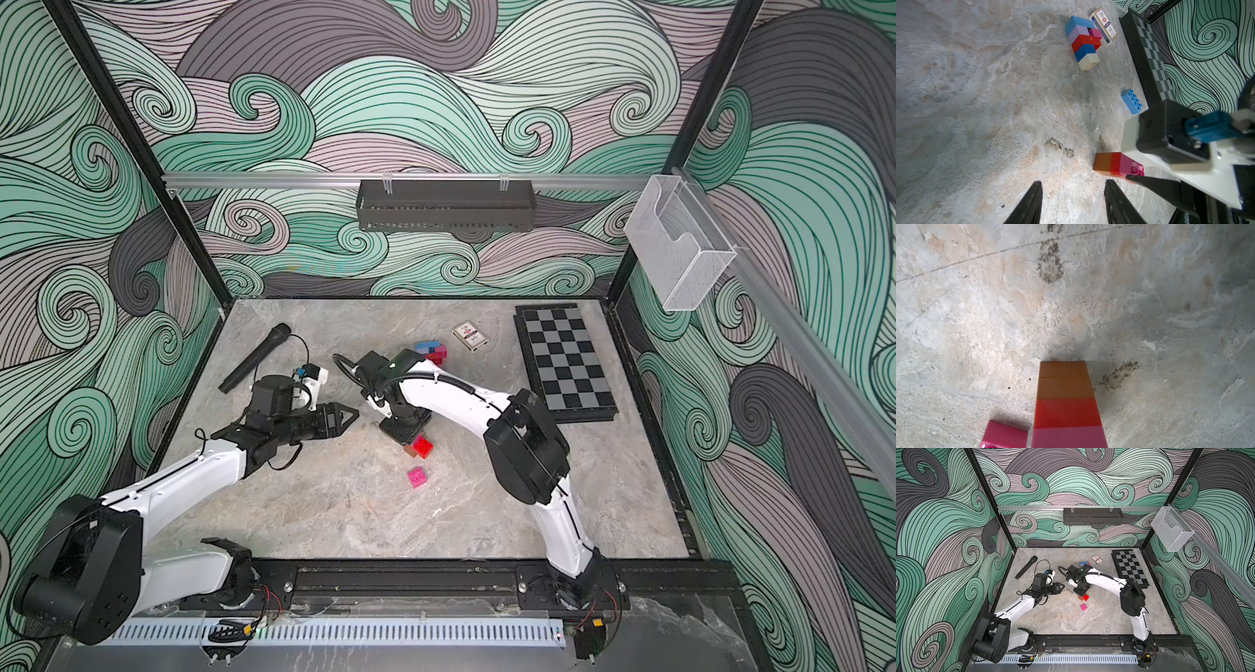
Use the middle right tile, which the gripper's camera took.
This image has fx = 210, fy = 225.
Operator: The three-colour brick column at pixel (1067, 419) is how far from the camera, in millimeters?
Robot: 100mm
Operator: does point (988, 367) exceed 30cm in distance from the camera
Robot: No
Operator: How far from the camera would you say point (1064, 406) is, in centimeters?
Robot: 10.8cm
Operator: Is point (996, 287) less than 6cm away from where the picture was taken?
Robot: No
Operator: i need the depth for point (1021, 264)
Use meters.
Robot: 0.123m
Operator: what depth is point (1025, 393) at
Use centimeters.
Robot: 15.4cm
